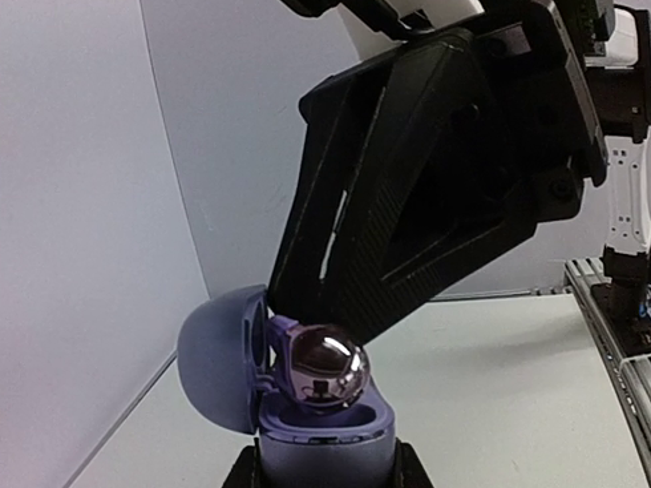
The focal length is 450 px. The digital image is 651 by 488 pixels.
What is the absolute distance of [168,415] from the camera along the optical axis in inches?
24.59

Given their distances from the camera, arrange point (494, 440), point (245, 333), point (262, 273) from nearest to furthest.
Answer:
point (245, 333)
point (494, 440)
point (262, 273)

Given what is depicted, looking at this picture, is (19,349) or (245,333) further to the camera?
(19,349)

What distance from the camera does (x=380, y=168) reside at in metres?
0.104

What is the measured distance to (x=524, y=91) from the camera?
11.8 cm

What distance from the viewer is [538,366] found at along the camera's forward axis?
22.69 inches

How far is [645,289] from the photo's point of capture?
55.1 centimetres

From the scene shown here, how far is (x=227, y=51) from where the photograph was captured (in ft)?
2.487

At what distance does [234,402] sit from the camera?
0.085 meters

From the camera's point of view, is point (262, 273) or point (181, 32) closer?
point (181, 32)

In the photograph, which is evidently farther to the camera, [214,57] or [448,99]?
[214,57]

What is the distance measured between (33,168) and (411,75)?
589 mm

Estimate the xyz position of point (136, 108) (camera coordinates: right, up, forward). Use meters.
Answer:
(-0.345, 0.244, 0.745)

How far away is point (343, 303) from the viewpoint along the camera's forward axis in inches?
3.89

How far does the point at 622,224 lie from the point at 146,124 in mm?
799

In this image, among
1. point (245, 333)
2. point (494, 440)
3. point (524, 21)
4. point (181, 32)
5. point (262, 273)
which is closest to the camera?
point (245, 333)

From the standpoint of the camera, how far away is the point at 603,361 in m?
0.547

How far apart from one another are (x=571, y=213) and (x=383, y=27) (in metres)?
0.085

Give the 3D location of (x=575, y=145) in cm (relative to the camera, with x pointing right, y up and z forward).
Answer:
(7.5, 2.9, 11.9)

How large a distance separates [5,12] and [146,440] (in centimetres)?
62.7

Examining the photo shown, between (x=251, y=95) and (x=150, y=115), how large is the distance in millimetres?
201

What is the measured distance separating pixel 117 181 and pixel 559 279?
2.706 feet

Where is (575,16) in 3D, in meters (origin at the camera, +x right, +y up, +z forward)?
(0.136, 0.123, 0.197)
